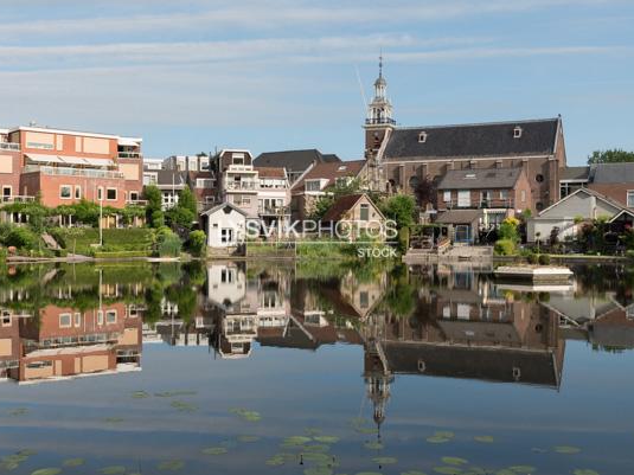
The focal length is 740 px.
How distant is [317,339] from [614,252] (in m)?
44.3

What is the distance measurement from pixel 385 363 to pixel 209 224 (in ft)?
157

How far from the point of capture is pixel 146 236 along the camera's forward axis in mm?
55760

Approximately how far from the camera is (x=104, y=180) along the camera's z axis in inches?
2330

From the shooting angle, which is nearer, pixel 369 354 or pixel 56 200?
pixel 369 354

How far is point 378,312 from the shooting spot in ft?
71.0

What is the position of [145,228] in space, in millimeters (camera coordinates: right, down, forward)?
(-13388, -738, 57355)

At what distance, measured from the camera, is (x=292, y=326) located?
1891cm

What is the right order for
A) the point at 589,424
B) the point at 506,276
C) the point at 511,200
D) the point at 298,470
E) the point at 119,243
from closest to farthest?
the point at 298,470, the point at 589,424, the point at 506,276, the point at 119,243, the point at 511,200

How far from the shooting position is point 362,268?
146 feet

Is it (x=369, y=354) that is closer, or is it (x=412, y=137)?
(x=369, y=354)

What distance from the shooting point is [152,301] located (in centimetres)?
2400

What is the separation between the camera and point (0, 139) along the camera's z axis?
6018 cm

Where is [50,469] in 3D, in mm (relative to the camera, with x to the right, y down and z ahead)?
(-2765, 2409, 7635)

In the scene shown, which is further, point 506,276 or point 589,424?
point 506,276

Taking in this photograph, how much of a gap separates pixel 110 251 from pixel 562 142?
45197mm

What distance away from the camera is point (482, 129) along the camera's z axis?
74.4 m

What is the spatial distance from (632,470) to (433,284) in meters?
24.7

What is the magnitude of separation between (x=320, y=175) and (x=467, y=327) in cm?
5582

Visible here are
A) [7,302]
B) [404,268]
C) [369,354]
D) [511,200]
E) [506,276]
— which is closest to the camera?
[369,354]

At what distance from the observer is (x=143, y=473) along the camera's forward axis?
24.8 ft

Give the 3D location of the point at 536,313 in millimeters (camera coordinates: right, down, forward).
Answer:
(6385, 2209, 21432)

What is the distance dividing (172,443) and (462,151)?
223 feet
